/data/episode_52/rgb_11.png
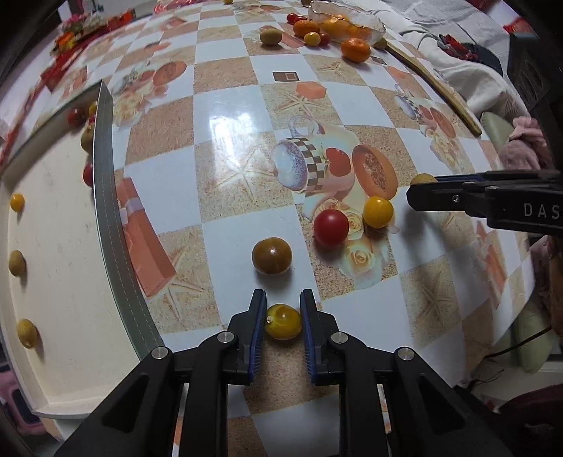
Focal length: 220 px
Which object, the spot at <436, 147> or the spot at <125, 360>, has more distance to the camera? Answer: spot at <436, 147>
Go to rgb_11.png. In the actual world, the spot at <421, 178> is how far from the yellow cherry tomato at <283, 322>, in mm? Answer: 132
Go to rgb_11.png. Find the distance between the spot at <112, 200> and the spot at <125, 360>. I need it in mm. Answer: 113
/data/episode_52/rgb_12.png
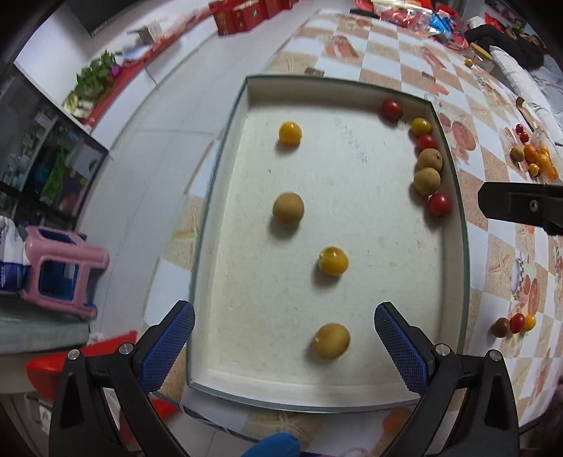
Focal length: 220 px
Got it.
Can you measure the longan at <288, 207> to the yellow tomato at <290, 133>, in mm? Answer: 74
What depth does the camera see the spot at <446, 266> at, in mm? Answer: 154
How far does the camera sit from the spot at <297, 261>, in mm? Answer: 166
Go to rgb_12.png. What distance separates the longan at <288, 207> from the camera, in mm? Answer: 153
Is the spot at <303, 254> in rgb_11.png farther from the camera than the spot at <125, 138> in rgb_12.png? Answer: no
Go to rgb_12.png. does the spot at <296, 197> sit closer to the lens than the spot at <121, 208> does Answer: yes
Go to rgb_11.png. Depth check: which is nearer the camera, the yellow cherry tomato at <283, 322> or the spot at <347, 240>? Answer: yellow cherry tomato at <283, 322>
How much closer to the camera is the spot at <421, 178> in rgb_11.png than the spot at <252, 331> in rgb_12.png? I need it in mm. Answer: 30
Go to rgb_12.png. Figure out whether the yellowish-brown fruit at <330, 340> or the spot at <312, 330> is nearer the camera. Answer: yellowish-brown fruit at <330, 340>
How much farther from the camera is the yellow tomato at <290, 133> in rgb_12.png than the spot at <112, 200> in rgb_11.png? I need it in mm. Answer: 57
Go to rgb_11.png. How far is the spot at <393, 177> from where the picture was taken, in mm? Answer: 161
